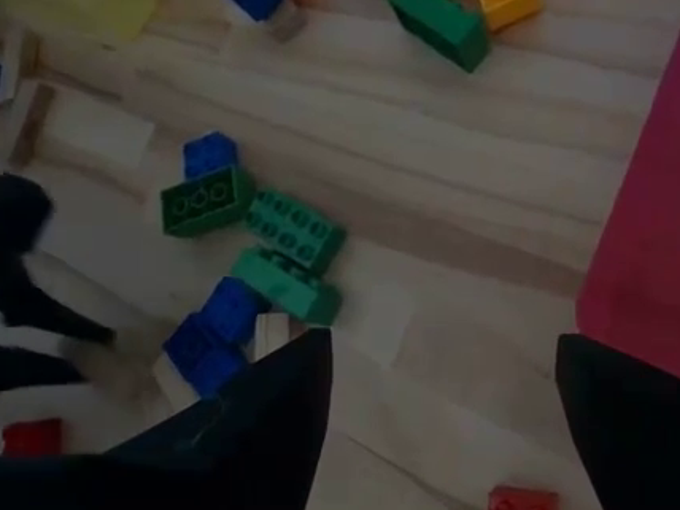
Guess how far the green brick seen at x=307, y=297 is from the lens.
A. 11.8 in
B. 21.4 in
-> A
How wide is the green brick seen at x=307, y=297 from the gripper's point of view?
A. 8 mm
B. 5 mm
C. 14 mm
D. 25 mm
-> D
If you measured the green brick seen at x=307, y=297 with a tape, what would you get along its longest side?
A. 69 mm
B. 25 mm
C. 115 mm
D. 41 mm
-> A
